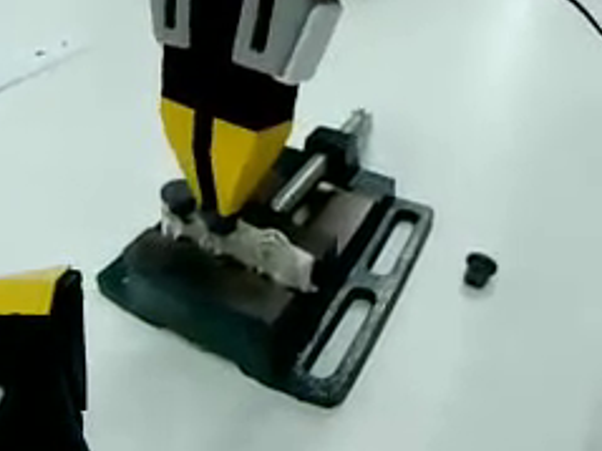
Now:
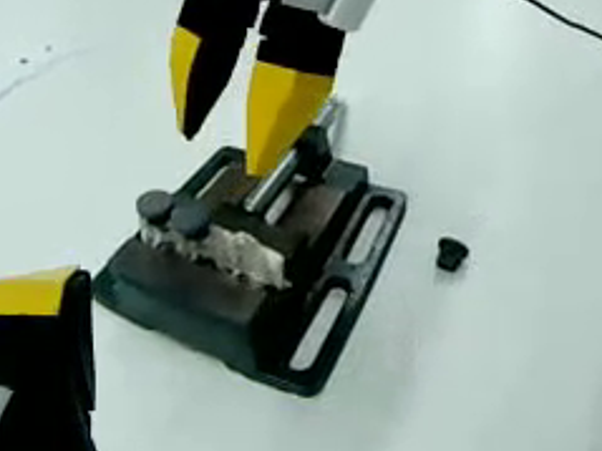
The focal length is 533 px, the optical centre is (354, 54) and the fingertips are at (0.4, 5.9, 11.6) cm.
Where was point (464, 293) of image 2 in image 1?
[491, 308]
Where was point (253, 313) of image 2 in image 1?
[277, 315]
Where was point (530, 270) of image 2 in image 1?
[554, 288]
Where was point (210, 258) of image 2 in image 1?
[234, 254]
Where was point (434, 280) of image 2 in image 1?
[461, 295]
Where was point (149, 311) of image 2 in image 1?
[162, 308]
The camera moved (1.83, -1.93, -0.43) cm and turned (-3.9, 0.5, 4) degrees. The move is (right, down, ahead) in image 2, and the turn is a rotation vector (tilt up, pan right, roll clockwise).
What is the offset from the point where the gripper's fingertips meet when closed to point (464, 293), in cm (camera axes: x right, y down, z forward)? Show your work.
Match in image 1: (491, 308)
Lens distortion: too large to triangulate
Estimated depth ~ 27.4 cm
Right of the camera ~ 6.2 cm
Down from the camera ~ 13.4 cm
Offset = (right, down, depth) - fingertips = (6.2, 13.4, 27.4) - (0.4, 5.9, 11.6) = (5.8, 7.5, 15.8) cm
Between the fingers? no
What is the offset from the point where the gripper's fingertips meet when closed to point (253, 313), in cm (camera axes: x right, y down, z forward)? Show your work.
Match in image 1: (277, 315)
Lens distortion: too large to triangulate
Estimated depth ~ 21.0 cm
Right of the camera ~ -4.4 cm
Down from the camera ~ 11.3 cm
Offset = (right, down, depth) - fingertips = (-4.4, 11.3, 21.0) - (0.4, 5.9, 11.6) = (-4.8, 5.4, 9.4) cm
Between the fingers? no
